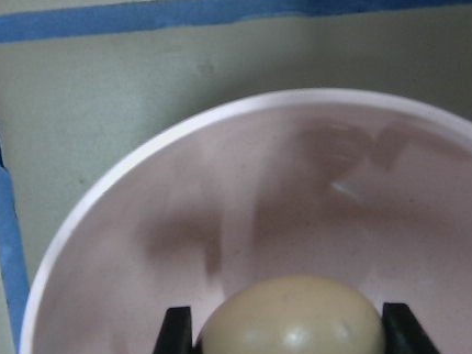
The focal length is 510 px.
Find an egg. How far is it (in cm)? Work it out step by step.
Pixel: (292, 344)
Opposite edges: (197, 344), (383, 344)
Span in pixels = 383 - 197 = 186 px
Real span ≈ 5.4 cm
Distance from the camera = focal length * real span / span in pixels = 510 * 5.4 / 186 = 14.8 cm
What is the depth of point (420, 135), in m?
0.135
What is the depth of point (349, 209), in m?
0.185
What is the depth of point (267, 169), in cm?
17.7
